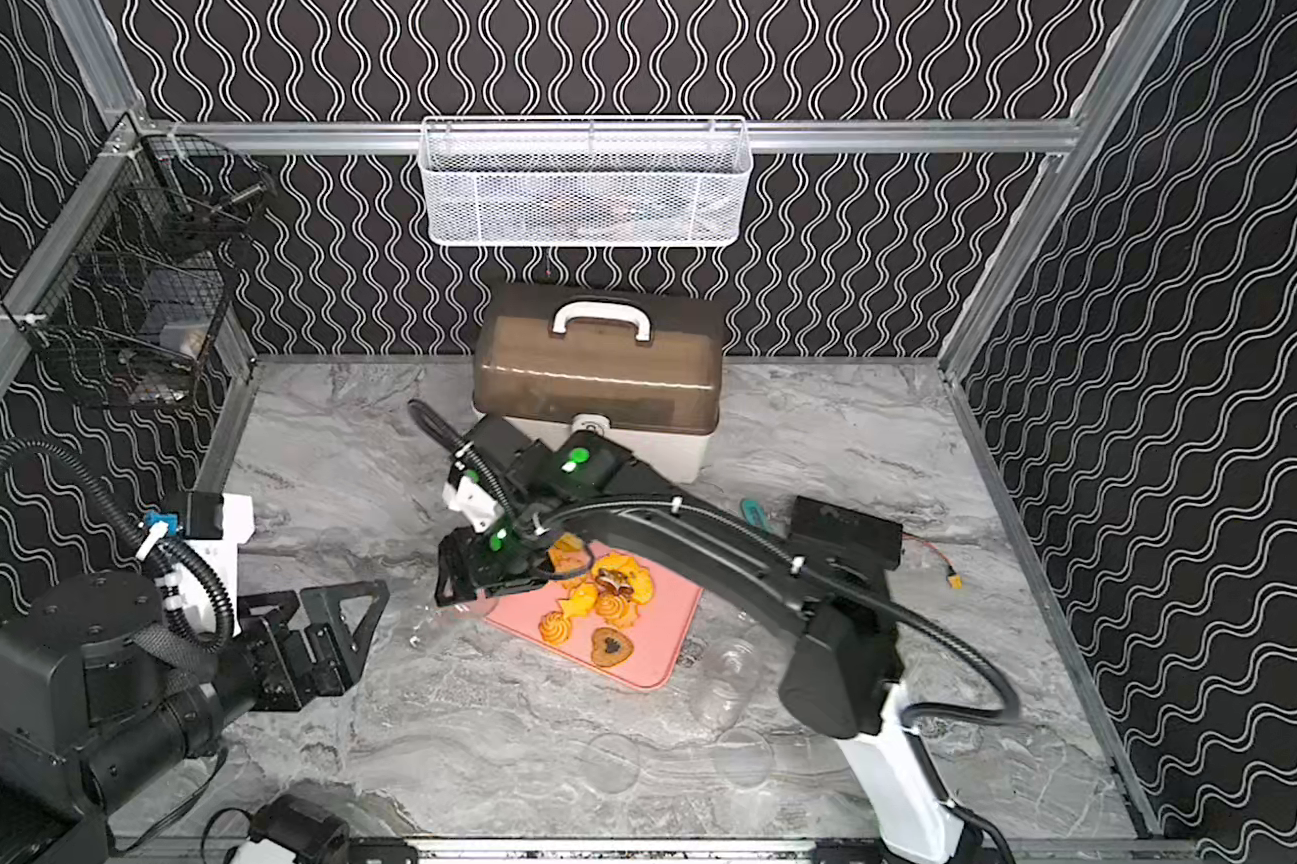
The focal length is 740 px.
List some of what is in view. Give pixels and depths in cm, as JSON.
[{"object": "brown heart cookie", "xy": [607, 646], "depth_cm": 90.9}]
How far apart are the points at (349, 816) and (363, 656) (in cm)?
42.7
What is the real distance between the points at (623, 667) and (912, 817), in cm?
36.0
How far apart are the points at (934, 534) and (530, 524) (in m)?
0.685
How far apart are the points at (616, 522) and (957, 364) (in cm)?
93.2
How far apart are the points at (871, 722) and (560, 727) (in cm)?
41.1
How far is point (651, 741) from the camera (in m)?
0.849
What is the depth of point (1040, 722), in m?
0.865
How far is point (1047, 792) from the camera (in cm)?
81.6
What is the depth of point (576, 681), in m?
0.892
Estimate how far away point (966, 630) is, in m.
0.931
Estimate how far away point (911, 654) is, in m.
0.915
